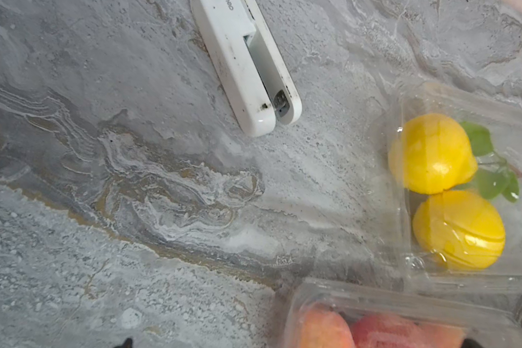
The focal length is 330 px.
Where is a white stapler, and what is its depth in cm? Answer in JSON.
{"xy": [248, 62], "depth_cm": 21.5}
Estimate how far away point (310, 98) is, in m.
0.263
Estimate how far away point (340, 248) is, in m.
0.244
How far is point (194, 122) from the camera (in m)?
0.222
